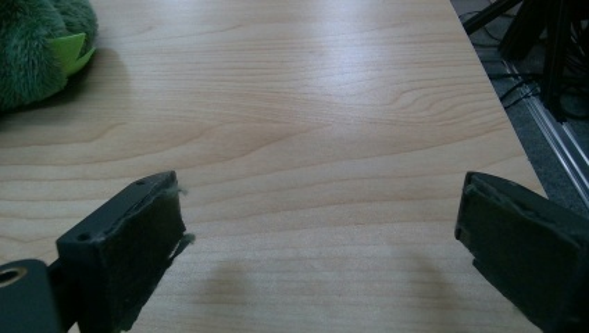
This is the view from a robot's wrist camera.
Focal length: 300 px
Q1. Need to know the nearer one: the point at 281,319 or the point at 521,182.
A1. The point at 281,319

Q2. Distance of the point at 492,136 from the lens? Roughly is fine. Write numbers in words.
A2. Fourteen centimetres

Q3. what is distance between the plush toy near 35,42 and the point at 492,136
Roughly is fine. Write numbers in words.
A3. Twenty-two centimetres

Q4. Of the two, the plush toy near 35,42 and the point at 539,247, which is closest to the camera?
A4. The point at 539,247

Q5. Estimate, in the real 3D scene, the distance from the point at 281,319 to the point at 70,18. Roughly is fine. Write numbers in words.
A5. Eighteen centimetres

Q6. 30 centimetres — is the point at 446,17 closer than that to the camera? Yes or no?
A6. Yes

